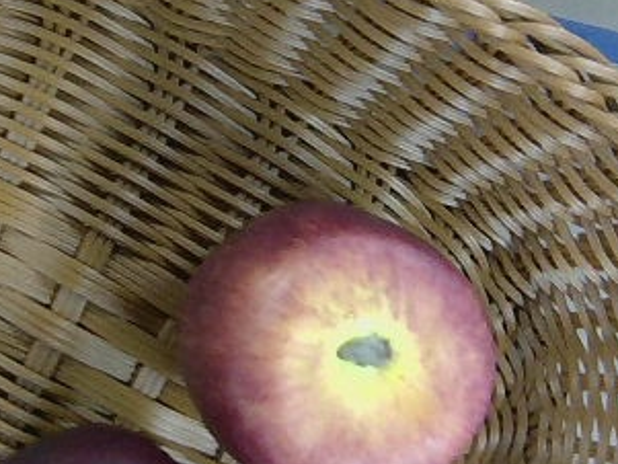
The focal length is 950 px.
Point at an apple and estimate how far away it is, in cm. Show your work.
Position in the image: (337, 341)
Opposite edges: (234, 455), (439, 250)
Apparent size = √((439 − 234)² + (455 − 250)²) = 290 px
True size ≈ 7.0 cm
Depth = focal length × true size / apparent size = 950 × 7.0 / 290 = 22.9 cm
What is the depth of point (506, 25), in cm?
23.0
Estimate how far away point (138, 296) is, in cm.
27.2
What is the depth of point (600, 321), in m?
0.275
